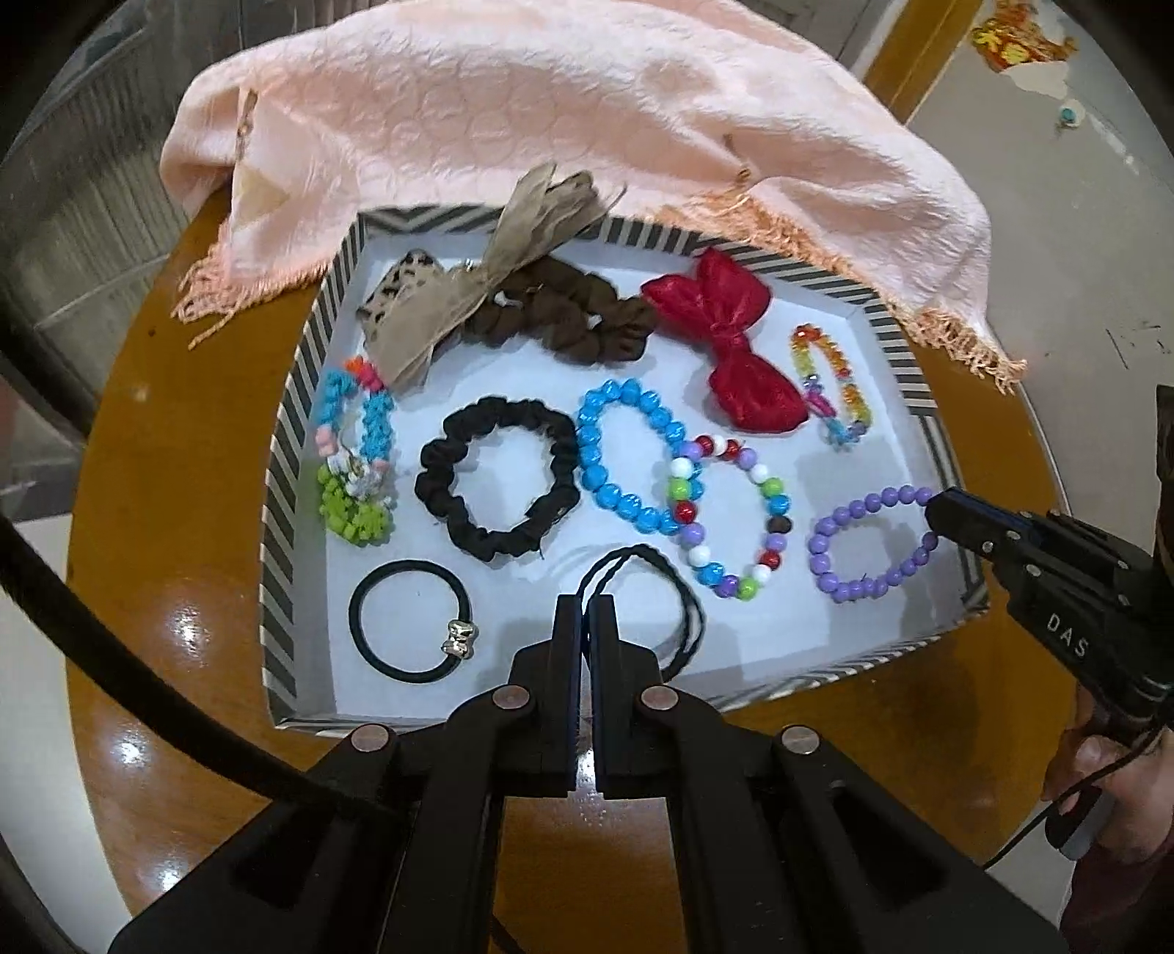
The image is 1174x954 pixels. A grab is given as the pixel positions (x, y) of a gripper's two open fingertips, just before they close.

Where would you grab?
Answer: [[432, 263], [501, 344]]

